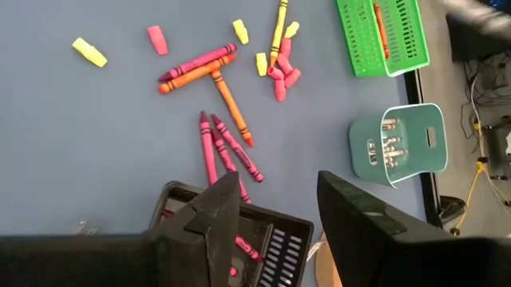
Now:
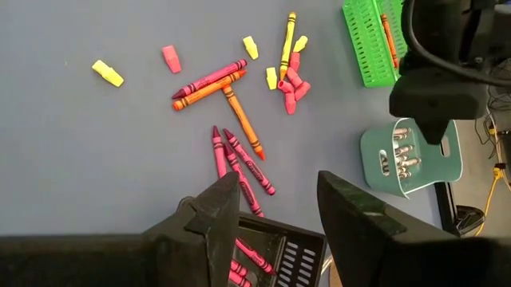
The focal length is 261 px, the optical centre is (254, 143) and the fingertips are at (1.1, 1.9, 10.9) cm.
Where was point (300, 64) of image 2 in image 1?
[291, 50]
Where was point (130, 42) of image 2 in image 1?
[114, 21]
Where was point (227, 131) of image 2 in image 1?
[215, 116]
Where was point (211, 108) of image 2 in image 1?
[199, 93]
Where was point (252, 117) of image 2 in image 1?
[241, 103]
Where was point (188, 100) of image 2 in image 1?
[175, 83]
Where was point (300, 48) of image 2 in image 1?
[291, 34]
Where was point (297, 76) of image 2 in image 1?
[287, 63]
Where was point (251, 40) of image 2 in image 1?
[242, 24]
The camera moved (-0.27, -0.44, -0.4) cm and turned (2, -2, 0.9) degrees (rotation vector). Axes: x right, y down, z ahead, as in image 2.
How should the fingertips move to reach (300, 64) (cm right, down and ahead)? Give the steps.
Match in image 1: (291, 50)
Lens distortion: small
Corrected for the turn = (291, 50) rotated by (-2, 2, -0.9) degrees = (298, 59)
Shift in y = 59 - 64 = -5 px, too small to triangulate
Depth: about 33.3 cm
Right of the camera = (x - centre x) * depth / focal length = (300 - 254) * 33.3 / 261 = 5.9 cm
Down from the camera = (y - centre y) * depth / focal length = (64 - 143) * 33.3 / 261 = -10.1 cm
From the fingertips = (right, down, depth) - fingertips = (5.9, -10.1, 33.3) - (1.1, 1.9, 10.9) = (4.8, -12.0, 22.4) cm
Between the fingers? no
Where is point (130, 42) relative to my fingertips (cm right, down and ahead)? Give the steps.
Match in image 1: (114, 21)
Lens distortion: small
Corrected for the turn = (114, 21) rotated by (-2, 2, -0.9) degrees = (126, 36)
Shift in y = 36 - 42 = -6 px, too small to triangulate
Depth: about 24.1 cm
Right of the camera: about -11.6 cm
Down from the camera: about -9.4 cm
From the fingertips = (right, down, depth) - fingertips = (-11.6, -9.4, 24.1) - (1.1, 1.9, 10.9) = (-12.7, -11.3, 13.2) cm
Between the fingers? no
